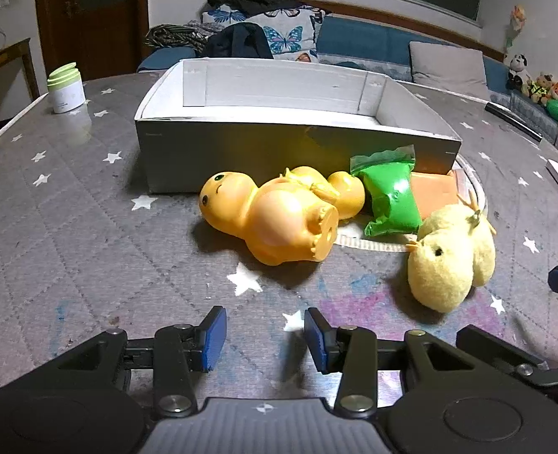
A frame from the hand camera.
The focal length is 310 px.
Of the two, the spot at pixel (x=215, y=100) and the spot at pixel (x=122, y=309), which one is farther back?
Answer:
the spot at pixel (x=215, y=100)
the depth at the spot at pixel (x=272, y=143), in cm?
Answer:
Roughly 22.7 cm from the viewpoint.
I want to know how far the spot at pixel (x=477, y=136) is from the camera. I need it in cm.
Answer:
About 43.8 cm from the camera.
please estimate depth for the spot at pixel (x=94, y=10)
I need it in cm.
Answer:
148.2 cm from the camera.
